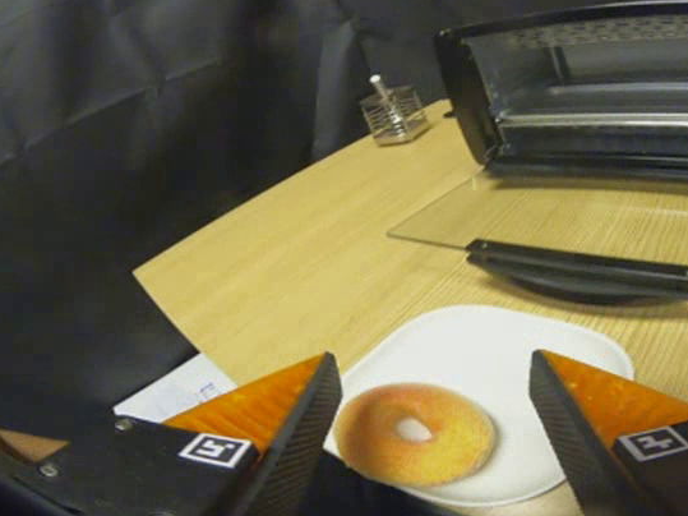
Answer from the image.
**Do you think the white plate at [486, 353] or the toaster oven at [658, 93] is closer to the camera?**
I'd say the white plate.

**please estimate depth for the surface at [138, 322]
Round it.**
Around 94 cm.

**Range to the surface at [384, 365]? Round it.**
The surface at [384, 365] sits about 27 cm away.

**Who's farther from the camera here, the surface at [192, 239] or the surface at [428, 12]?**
It's the surface at [428, 12].

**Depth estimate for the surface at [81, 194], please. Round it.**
Looks like 77 cm.

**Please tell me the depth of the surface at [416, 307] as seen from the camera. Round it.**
It's 31 cm away.

